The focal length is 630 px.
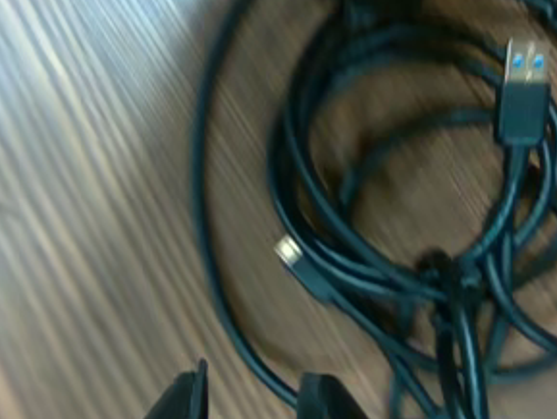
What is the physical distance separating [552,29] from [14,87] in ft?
0.74

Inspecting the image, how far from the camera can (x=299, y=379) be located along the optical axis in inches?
9.97

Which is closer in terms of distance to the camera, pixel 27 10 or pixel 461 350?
pixel 461 350

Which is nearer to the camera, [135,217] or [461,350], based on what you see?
[461,350]

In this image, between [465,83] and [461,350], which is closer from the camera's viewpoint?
[461,350]

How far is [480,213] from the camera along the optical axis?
0.820 ft

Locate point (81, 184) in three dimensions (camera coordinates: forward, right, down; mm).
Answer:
(261, -83, -11)

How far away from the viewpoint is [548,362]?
0.24 m

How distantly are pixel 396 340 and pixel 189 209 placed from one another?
97 millimetres

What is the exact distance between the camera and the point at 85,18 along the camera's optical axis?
0.26 metres

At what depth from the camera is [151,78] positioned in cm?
26.0

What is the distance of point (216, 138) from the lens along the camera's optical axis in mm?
258

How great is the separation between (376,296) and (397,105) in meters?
0.08

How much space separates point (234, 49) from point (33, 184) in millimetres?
103

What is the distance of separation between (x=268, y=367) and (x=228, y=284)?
37mm

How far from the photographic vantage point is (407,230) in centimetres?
25.2

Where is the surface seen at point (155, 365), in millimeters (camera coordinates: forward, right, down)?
(257, -50, 63)

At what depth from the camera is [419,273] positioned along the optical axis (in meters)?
0.24

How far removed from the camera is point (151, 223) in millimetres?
259

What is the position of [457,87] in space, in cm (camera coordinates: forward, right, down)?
(25.2, 7.2, -4.9)

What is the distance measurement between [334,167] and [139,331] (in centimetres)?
10.4
